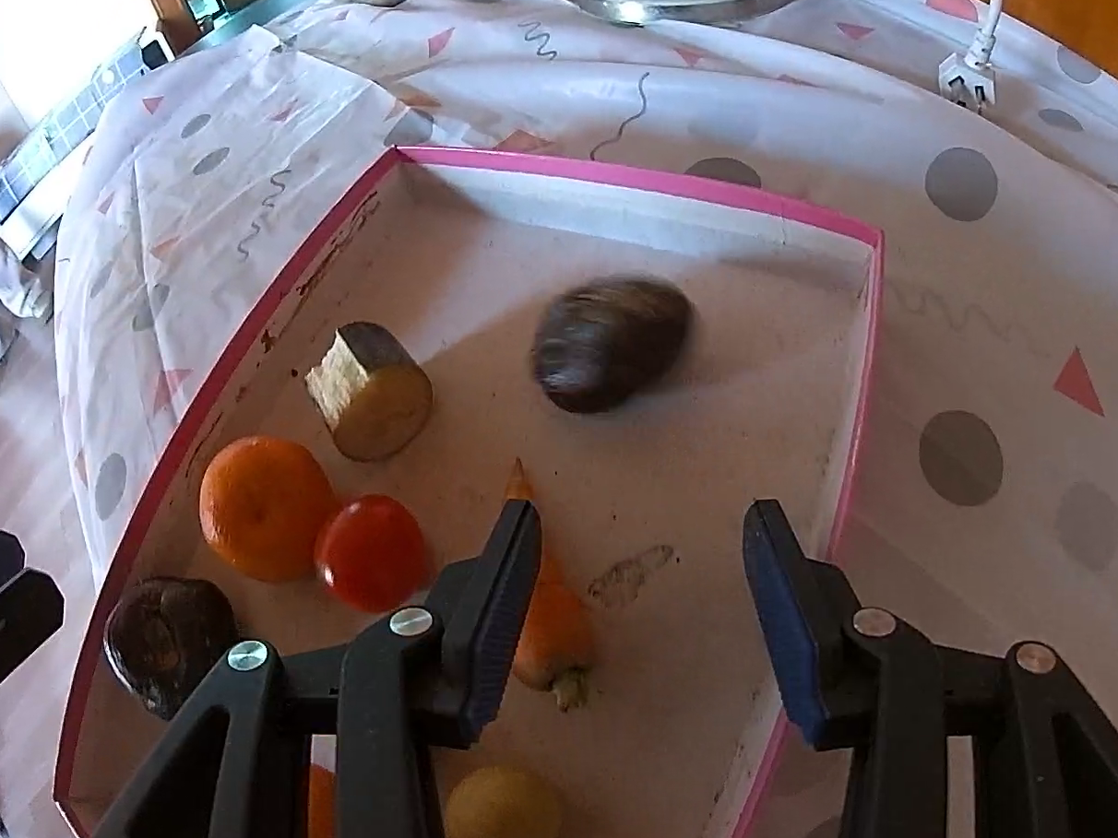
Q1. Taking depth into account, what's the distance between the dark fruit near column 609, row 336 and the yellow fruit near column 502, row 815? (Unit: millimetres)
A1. roughly 117 millimetres

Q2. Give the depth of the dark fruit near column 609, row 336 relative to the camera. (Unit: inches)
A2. roughly 5.7 inches

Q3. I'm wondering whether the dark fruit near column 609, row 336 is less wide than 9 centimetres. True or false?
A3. true

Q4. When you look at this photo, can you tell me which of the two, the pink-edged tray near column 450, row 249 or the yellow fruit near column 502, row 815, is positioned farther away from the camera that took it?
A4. the pink-edged tray

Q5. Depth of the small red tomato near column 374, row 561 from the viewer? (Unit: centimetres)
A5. roughly 11.8 centimetres

